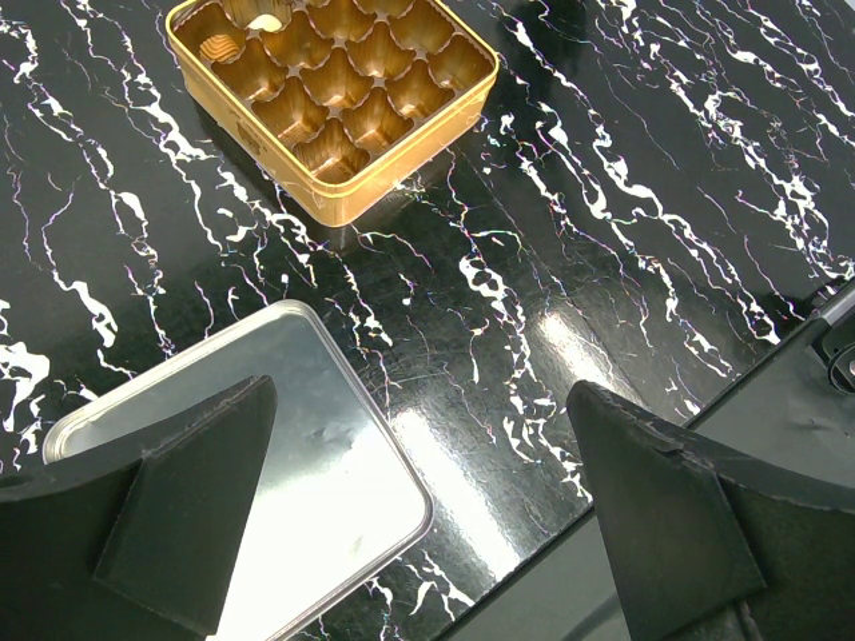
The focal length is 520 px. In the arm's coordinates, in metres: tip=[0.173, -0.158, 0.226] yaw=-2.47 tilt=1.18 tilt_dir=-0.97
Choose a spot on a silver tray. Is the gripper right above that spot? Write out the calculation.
Silver tray: at (342, 501)
Where the gripper would land: (370, 449)
Offset right in the image: about -0.017 m
Offset up in the image: about -0.034 m
Image right, in the arm's axes = (cos(yaw), sin(yaw)) = (cos(-2.47), sin(-2.47)) = (-0.783, -0.622)
Image up, in the arm's axes = (-sin(yaw), cos(yaw)) = (0.622, -0.783)
Move = offset right * image right + offset up * image up = -0.017 * (-0.783, -0.622) + (-0.034) * (0.622, -0.783) = (-0.008, 0.037) m
Target = tip + move = (0.173, -0.158) + (-0.008, 0.037) = (0.165, -0.121) m
Length of the move = sqrt((-0.008)^2 + 0.037^2) = 0.038 m
Lined up (within 0.02 m)? 0.038 >= 0.02, so no
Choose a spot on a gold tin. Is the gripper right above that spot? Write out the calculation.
Gold tin: at (342, 94)
Where the gripper would land: (370, 449)
Offset right in the image: about -0.034 m
Offset up in the image: about 0.264 m
Image right, in the arm's axes = (cos(yaw), sin(yaw)) = (cos(-2.47), sin(-2.47)) = (-0.783, -0.622)
Image up, in the arm's axes = (-sin(yaw), cos(yaw)) = (0.622, -0.783)
Move = offset right * image right + offset up * image up = -0.034 * (-0.783, -0.622) + 0.264 * (0.622, -0.783) = (0.191, -0.186) m
Target = tip + move = (0.173, -0.158) + (0.191, -0.186) = (0.364, -0.344) m
Length of the move = sqrt(0.191^2 + (-0.186)^2) = 0.267 m
Lined up (within 0.02 m)? 0.267 >= 0.02, so no
